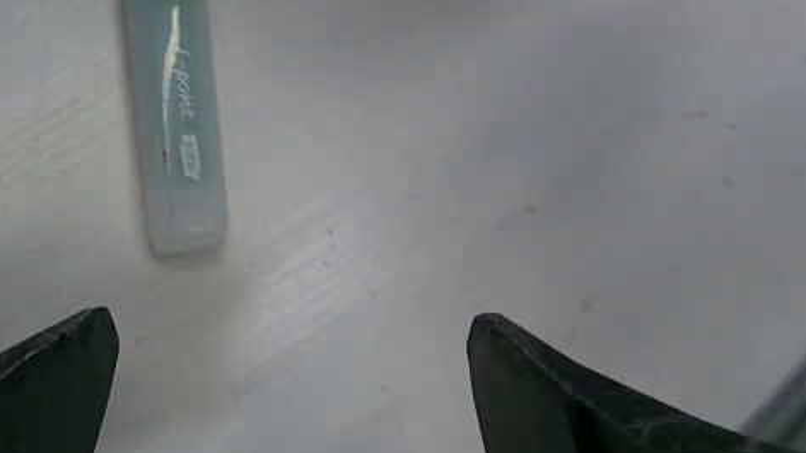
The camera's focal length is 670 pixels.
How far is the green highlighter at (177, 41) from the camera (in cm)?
19.3
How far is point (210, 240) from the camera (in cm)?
20.4
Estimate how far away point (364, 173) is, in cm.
23.3
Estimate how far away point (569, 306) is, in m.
0.274
